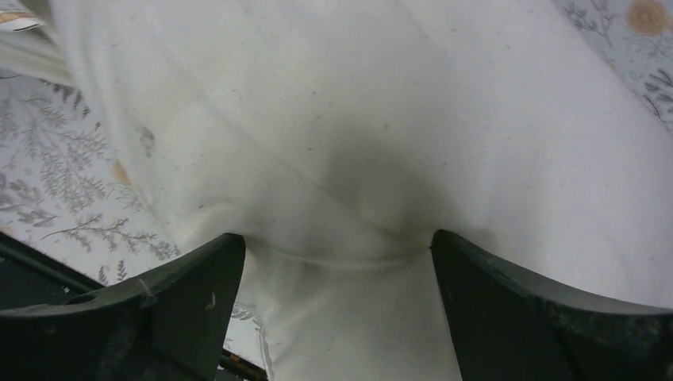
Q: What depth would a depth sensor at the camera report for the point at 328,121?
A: 5.8 inches
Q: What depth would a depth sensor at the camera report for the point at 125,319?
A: 2.7 inches
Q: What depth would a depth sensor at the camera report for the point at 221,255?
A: 4.7 inches
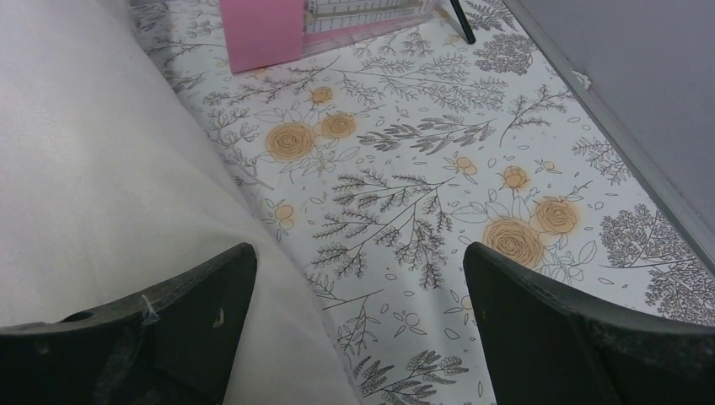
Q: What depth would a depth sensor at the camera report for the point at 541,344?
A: 3.4 inches
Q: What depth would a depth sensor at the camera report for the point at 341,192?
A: 10.4 inches
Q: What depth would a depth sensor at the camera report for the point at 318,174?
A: 10.8 inches
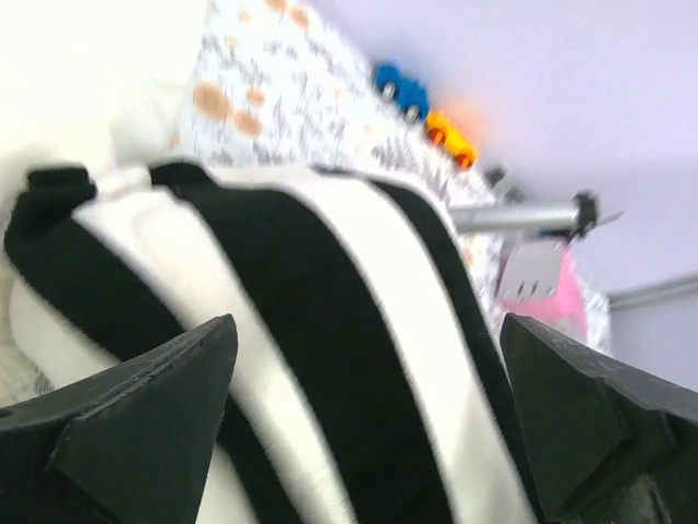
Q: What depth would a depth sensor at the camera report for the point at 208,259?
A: 8.9 inches
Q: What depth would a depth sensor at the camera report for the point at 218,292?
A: 8.7 inches
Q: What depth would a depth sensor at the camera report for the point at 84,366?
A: 8.3 inches
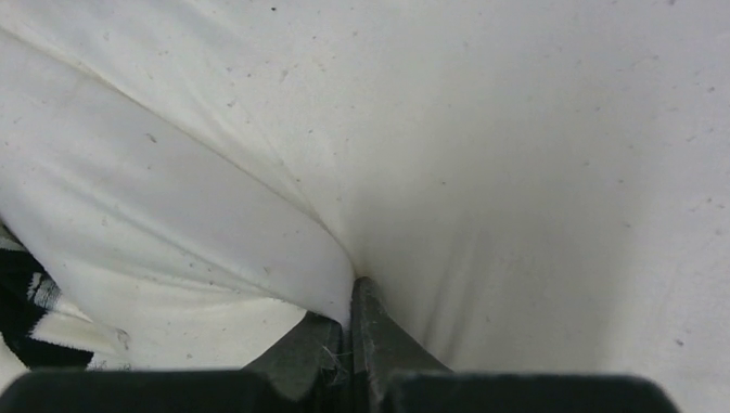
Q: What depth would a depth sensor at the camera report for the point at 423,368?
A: 3.0 inches
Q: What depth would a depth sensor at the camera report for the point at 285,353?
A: 3.3 inches
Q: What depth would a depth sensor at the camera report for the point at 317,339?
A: 3.6 inches
